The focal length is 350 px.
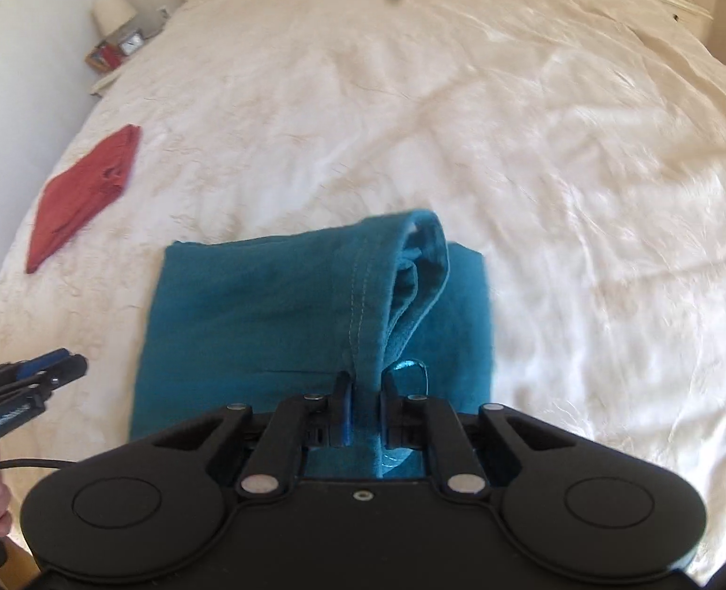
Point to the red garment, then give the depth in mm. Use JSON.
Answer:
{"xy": [86, 190], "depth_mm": 473}

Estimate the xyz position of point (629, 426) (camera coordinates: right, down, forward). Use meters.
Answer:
(0.200, 0.097, 0.194)

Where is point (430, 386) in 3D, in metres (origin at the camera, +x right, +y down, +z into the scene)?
(0.045, 0.061, 0.226)

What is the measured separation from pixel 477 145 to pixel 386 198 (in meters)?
0.113

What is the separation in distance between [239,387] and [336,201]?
0.642ft

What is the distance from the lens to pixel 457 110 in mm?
353

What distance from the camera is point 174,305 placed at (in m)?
0.290

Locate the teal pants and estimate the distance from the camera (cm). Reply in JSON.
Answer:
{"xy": [249, 321], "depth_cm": 25.6}

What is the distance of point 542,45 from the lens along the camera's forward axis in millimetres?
380

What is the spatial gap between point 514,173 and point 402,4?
52.6 cm

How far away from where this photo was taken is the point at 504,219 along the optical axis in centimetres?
28.3

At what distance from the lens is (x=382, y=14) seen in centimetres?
51.7

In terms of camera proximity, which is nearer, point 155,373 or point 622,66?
point 155,373

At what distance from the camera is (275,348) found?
0.788 feet

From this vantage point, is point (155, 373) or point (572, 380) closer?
point (572, 380)

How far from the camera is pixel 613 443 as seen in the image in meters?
0.193

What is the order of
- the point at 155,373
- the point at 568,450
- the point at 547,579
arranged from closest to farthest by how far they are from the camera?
1. the point at 547,579
2. the point at 568,450
3. the point at 155,373

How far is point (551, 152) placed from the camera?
0.990 ft

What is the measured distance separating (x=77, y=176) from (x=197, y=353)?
581 millimetres
